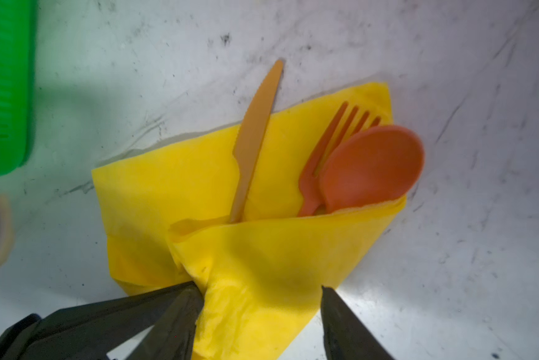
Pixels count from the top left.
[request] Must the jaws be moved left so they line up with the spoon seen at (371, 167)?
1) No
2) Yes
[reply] 1)
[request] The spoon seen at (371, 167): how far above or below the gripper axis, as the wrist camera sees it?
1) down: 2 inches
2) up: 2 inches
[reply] 2)
